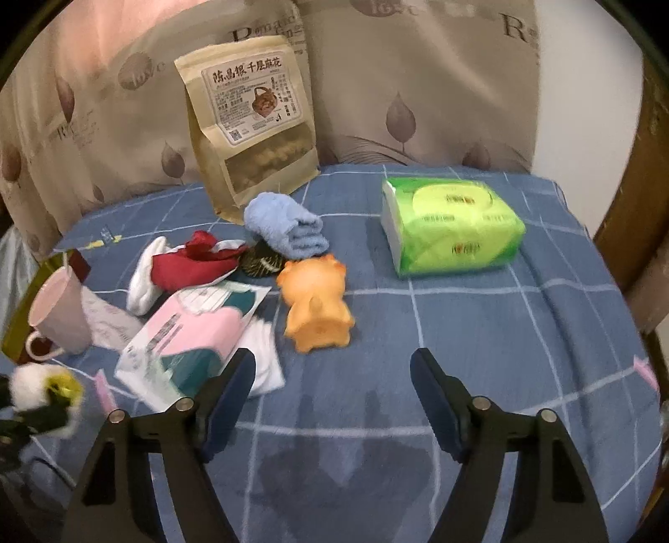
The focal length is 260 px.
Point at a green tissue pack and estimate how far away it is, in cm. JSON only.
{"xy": [440, 225], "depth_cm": 20.2}
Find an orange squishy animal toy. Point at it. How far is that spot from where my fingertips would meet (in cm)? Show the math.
Where the fingertips would meet: pixel (335, 354), depth ≈ 12.9 cm
Orange squishy animal toy: pixel (312, 285), depth ≈ 19.2 cm
Forward = object depth − fingertip depth = 19.2 − 12.9 = 6.3 cm
Right of the fingertips ≈ -1.7 cm
Down from the fingertips ≈ -3.5 cm
Straight-line distance = √(forward² + right² + down²) = √(6.3² + (-1.7)² + (-3.5)²) = 7.4 cm
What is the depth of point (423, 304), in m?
0.222
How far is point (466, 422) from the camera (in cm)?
6.3
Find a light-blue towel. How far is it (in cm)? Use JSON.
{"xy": [289, 229], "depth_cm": 22.5}
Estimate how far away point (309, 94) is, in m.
0.317
